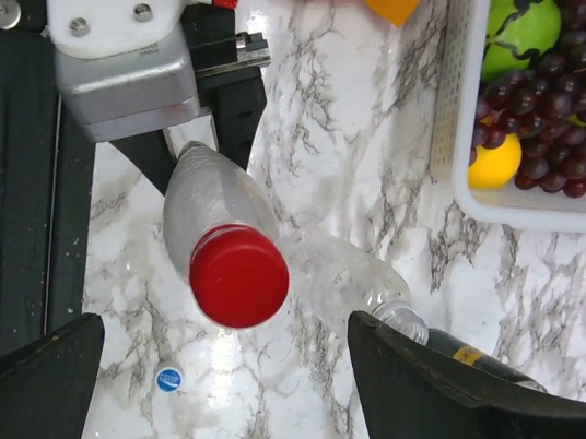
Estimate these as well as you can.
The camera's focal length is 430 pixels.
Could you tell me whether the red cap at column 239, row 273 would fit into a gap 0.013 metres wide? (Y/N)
N

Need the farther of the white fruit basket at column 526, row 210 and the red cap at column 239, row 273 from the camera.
The white fruit basket

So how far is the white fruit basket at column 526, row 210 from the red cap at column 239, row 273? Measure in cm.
34.4 centimetres

